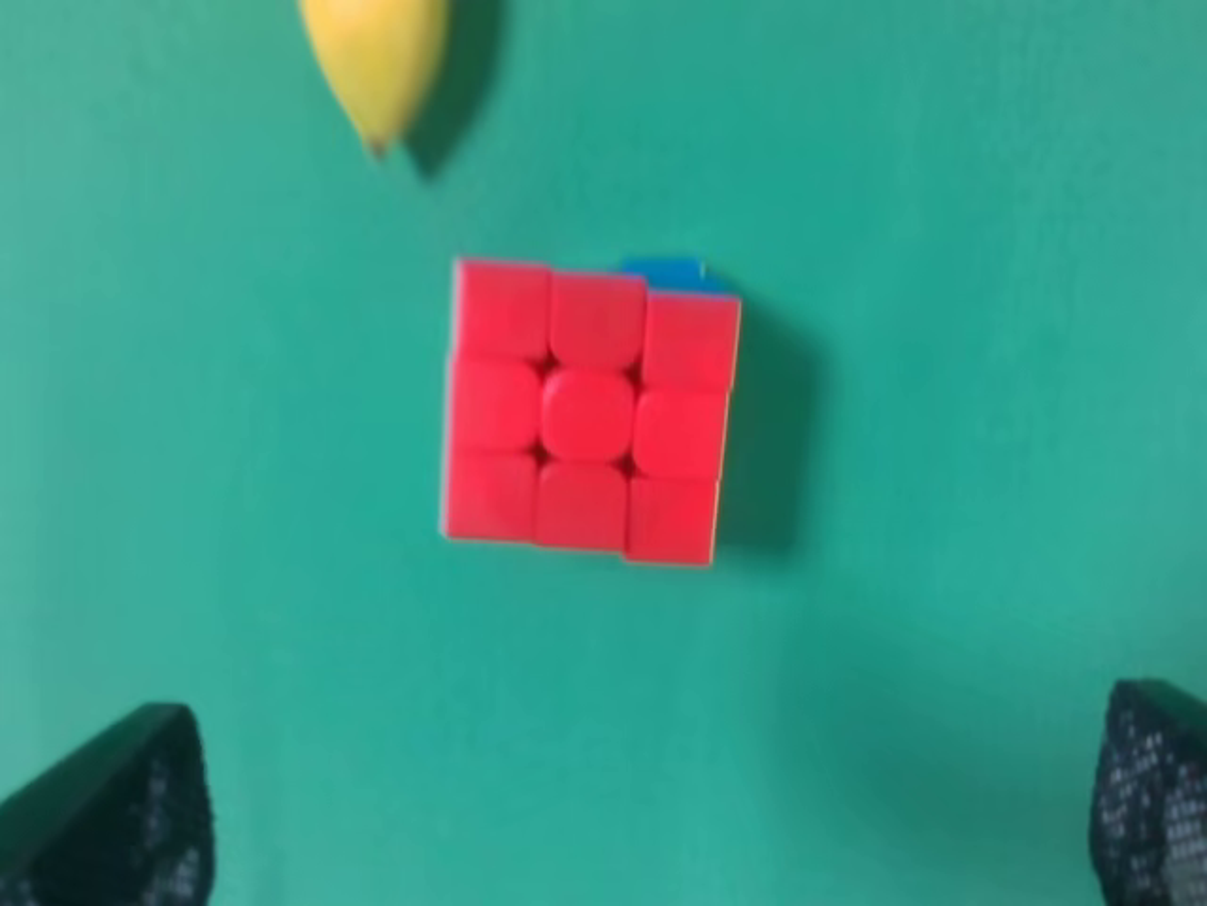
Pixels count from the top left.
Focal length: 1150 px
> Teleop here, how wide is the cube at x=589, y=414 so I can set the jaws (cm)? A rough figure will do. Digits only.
6
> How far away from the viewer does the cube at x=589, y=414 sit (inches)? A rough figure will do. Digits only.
9
